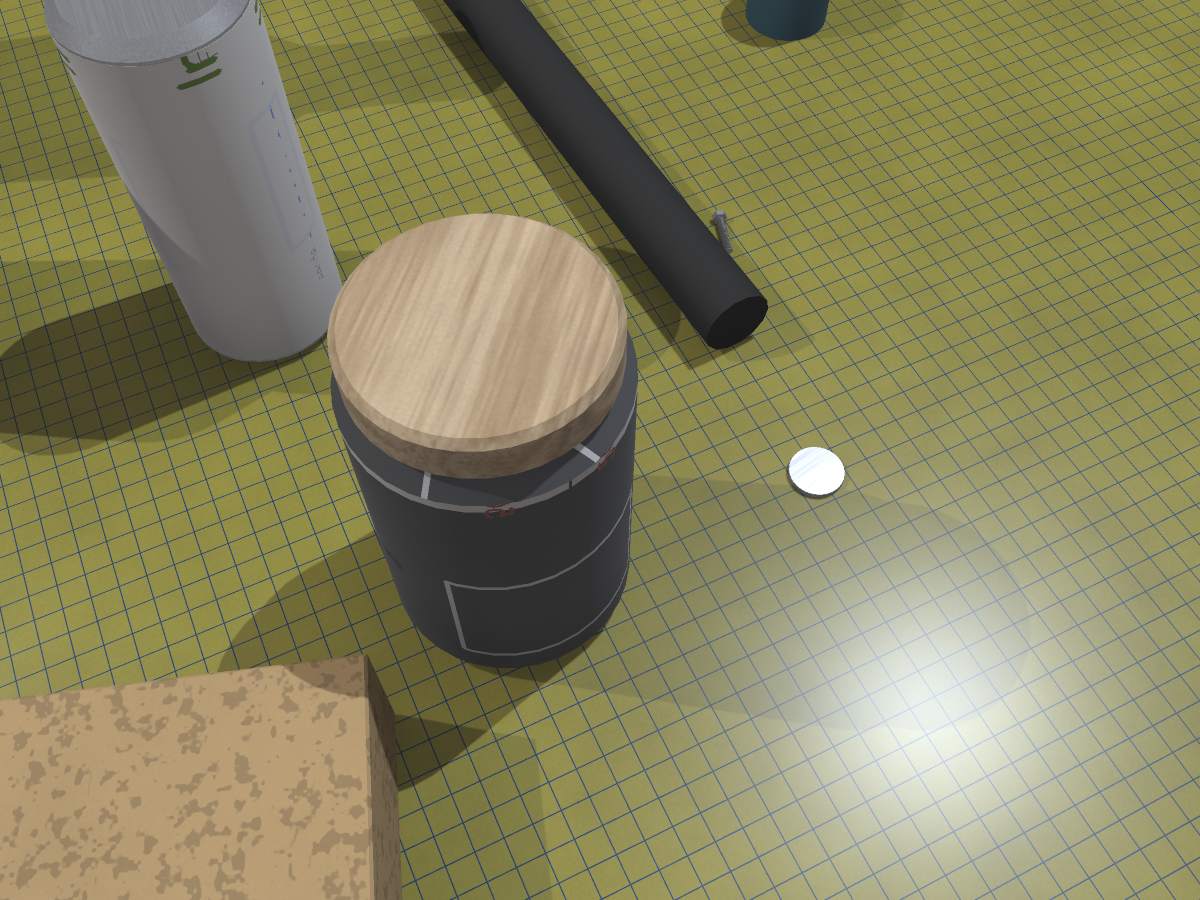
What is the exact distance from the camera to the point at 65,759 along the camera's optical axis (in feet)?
0.909

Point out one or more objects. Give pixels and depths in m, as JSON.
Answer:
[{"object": "coin", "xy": [816, 472], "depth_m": 0.372}, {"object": "jar", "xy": [491, 431], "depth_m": 0.236}]

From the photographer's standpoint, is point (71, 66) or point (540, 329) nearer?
point (540, 329)

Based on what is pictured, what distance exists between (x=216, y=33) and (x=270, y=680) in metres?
0.164

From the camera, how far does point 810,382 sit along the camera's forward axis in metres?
0.393

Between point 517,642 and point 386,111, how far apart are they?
9.75 inches

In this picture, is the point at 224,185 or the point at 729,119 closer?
the point at 224,185

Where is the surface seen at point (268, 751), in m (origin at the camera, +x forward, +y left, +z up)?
(0.278, 0.080, -0.073)

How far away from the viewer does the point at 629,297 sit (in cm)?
41.2

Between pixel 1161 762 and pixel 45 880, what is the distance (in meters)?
0.292

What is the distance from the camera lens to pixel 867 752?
1.068 feet

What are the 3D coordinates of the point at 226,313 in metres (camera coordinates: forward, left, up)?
(0.370, 0.120, 0.044)

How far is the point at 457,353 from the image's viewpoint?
247mm

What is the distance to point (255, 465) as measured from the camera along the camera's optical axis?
376 millimetres

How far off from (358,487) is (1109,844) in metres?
0.244

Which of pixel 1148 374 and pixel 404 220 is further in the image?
pixel 404 220

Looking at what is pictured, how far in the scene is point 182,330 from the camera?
0.405 m

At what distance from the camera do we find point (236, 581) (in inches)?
13.93
